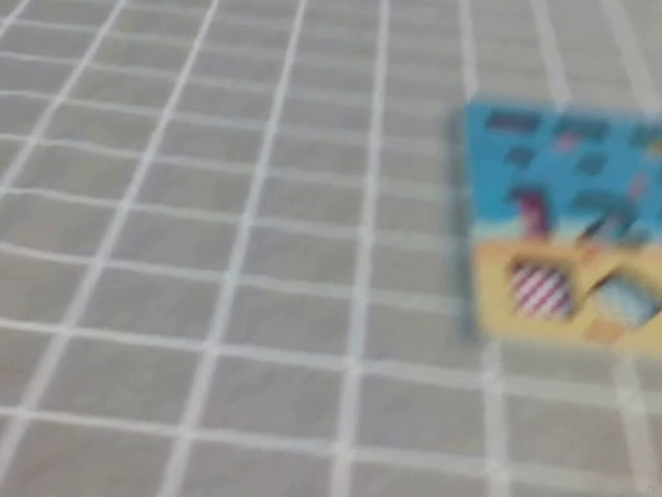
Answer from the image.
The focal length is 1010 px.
Operator: Which is nearer to us in this shot, the spot at (x=626, y=251) or the spot at (x=426, y=107)? Answer in a sentence.
Robot: Between the spot at (x=626, y=251) and the spot at (x=426, y=107), the one closer to the camera is the spot at (x=626, y=251).
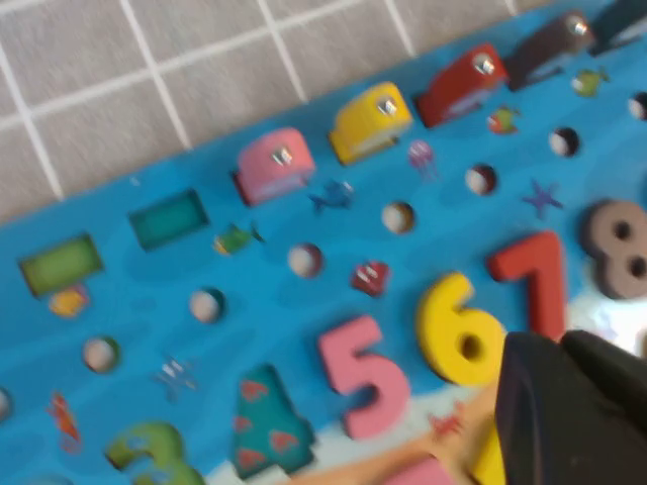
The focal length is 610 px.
Operator: Which is nearer to us in this shot, the spot at (x=612, y=293) or the spot at (x=33, y=191)? Answer in a sentence.
Robot: Between the spot at (x=612, y=293) and the spot at (x=33, y=191), the one closer to the camera is the spot at (x=33, y=191).
